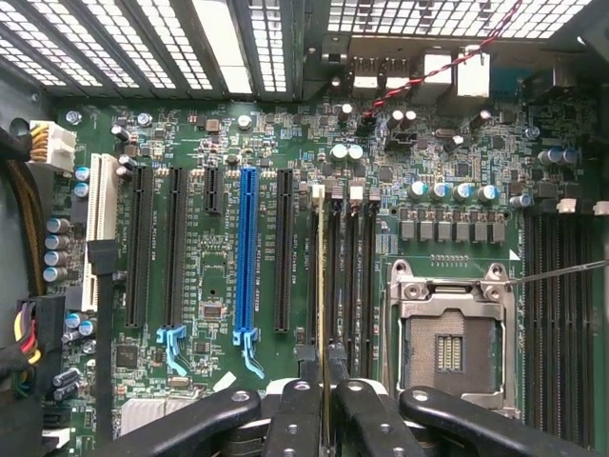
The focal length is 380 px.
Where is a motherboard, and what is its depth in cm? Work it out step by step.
Pixel: (221, 199)
Edges: (46, 278), (531, 273)
Size in the image = √((531 − 46)² + (278 − 273)²) = 485 px
Physical size ≈ 27.3 cm
Distance from the camera = focal length × physical size / size in the image = 380 × 27.3 / 485 = 21.4 cm
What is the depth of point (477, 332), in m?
0.211
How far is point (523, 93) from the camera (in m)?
0.222
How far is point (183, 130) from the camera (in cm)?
21.9
